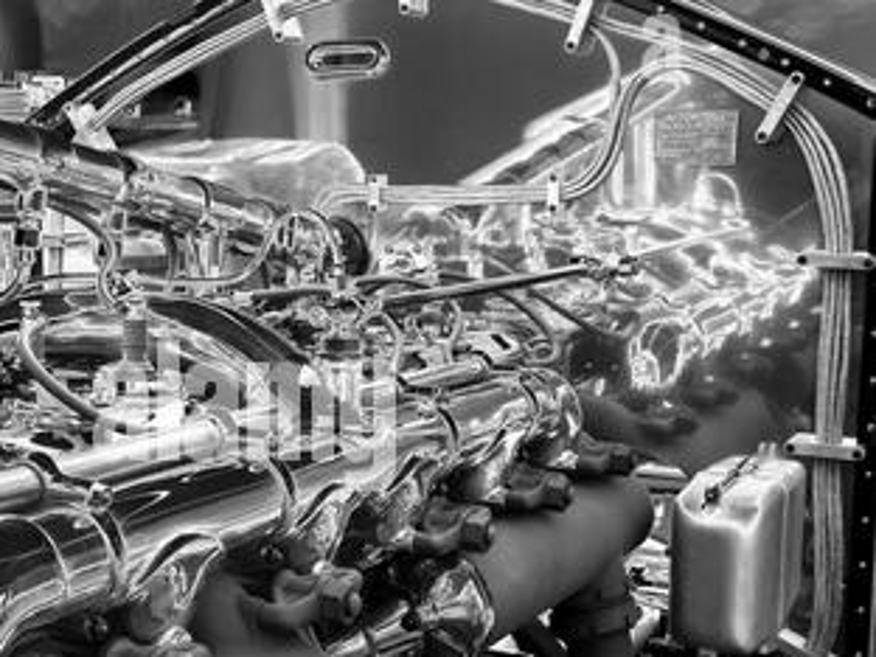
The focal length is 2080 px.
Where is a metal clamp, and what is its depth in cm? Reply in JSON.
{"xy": [826, 450], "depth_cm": 182.7}
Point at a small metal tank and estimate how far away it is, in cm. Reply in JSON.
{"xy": [737, 554], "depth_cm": 164.9}
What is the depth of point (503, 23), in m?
1.952
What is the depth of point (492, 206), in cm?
197.3
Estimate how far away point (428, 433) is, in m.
1.427
